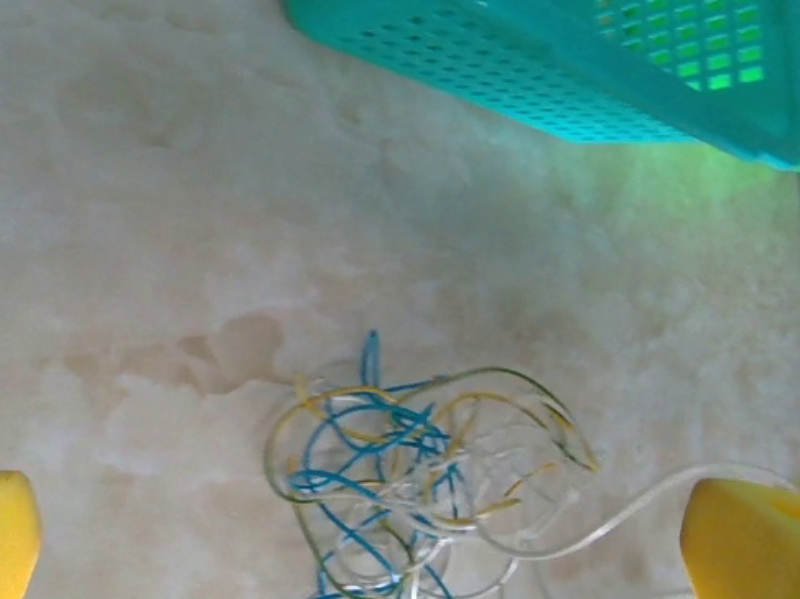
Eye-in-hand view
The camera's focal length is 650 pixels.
Prompt: Suppose a camera move to centre the teal basket at pixel (613,7) is too large. Which side of centre will the teal basket at pixel (613,7) end up on, right or left?
Response: Left.

Prompt: If the robot grabbed at the view's centre and missed the teal basket at pixel (613,7), on which side of the teal basket at pixel (613,7) did that attempt land, left or right?
Response: Left.

